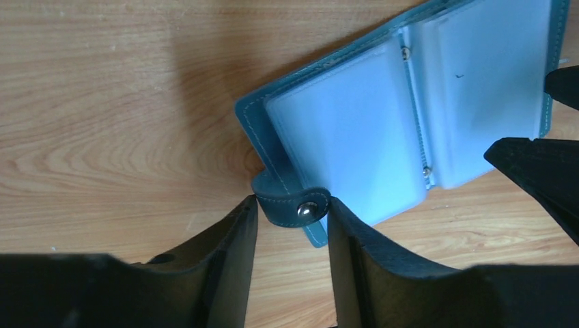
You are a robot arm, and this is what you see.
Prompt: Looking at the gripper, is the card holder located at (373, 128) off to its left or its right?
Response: right

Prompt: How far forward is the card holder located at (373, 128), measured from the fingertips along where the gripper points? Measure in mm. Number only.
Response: 19

